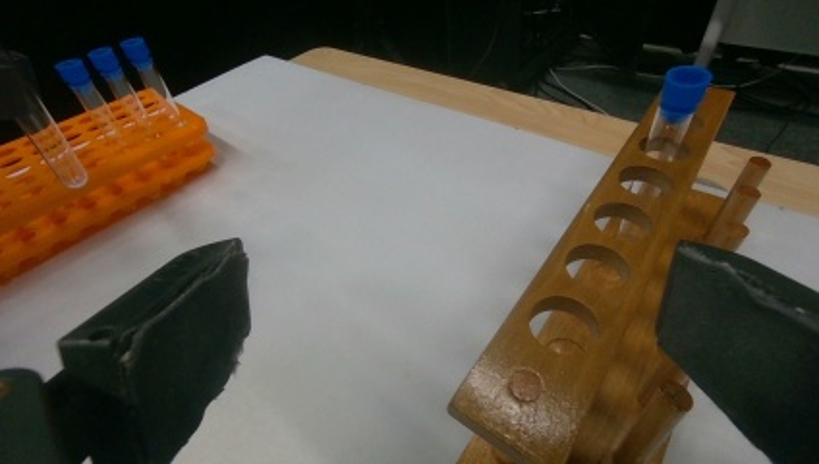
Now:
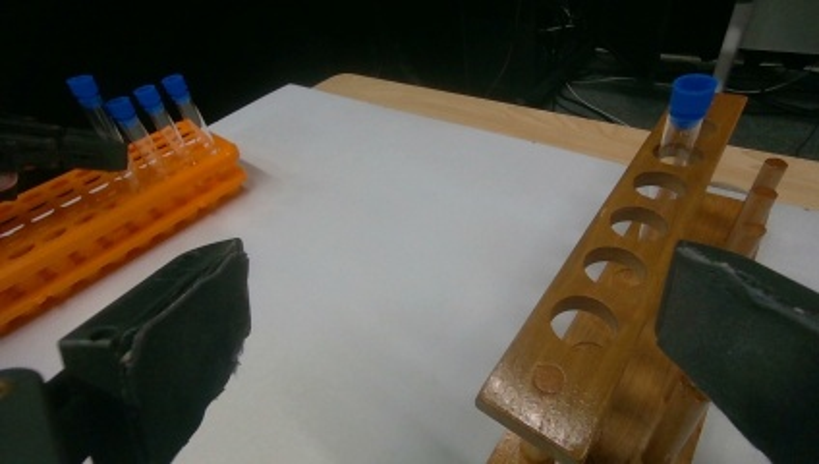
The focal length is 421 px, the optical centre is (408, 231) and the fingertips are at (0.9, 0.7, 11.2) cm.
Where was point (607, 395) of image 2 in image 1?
[586, 403]
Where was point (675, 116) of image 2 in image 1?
[666, 109]
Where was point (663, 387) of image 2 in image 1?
[637, 388]
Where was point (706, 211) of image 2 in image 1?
[687, 208]
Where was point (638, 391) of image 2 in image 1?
[612, 391]
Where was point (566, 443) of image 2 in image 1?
[543, 455]
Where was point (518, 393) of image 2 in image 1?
[493, 401]
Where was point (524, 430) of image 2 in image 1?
[498, 441]
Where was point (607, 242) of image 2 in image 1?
[590, 240]
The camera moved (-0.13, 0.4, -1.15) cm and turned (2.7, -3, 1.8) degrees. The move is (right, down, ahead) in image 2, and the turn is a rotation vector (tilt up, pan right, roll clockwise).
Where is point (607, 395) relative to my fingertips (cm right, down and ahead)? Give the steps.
Same point in image 1: (586, 403)
Lens distortion: small
With the camera's turn undone = (586, 403) rotated by (-2.7, 3, -1.8) degrees = (623, 425)
Parallax in y = 425 − 395 = 30 px
Pixels from centre = 425 − 231 = 194 px
Depth = (focal length × move down − pixels from centre × move ahead) / parallax = (421 × 0.4 − 194 × (-1.15)) / 30 = (168.4 − (-223.1)) / 30 = 391.5 / 30 = 13.1 cm
Right of the camera = (x − centre x) × depth / focal length = (607 − 408) × 13.1 / 421 = 6.2 cm
Down from the camera = (y − centre y) × depth / focal length = (395 − 231) × 13.1 / 421 = 5.1 cm
Offset = (right, down, depth) − fingertips = (6.2, 5.1, 13.1) − (0.9, 0.7, 11.2) = (5.3, 4.4, 1.9) cm
Would closing now pinch that exact spot? no
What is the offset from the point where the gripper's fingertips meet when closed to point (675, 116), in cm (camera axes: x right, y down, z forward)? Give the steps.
Same point in image 1: (666, 109)
Lens distortion: small
With the camera's turn undone = (666, 109) rotated by (-2.7, 3, -1.8) degrees = (690, 118)
Parallax in x = 690 − 675 = 15 px
Pixels from centre = 690 − 408 = 282 px
Depth = (focal length × move right − pixels from centre × move ahead) / parallax = (421 × (-0.13) − 282 × (-1.15)) / 15 = (-54.73 − (-324.3)) / 15 = 269.57 / 15 = 18.0 cm
Right of the camera ≈ 11.6 cm
Down from the camera ≈ -5.0 cm
Offset = (right, down, depth) − fingertips = (11.6, -5.0, 18.0) − (0.9, 0.7, 11.2) = (10.7, -5.7, 6.8) cm
Would closing now pinch that exact spot? no
